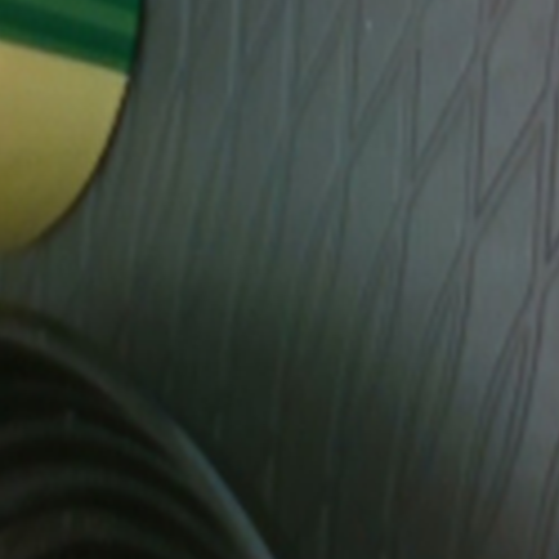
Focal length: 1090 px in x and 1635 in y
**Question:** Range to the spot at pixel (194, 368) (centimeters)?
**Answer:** 16.5 cm

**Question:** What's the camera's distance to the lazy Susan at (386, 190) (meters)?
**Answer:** 0.150 m

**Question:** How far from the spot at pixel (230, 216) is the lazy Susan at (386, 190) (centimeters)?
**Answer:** 2.5 cm

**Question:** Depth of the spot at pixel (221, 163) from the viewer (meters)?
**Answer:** 0.163 m

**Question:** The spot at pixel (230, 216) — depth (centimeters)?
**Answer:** 16.2 cm

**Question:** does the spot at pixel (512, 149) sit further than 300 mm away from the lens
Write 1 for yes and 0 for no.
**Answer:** 0

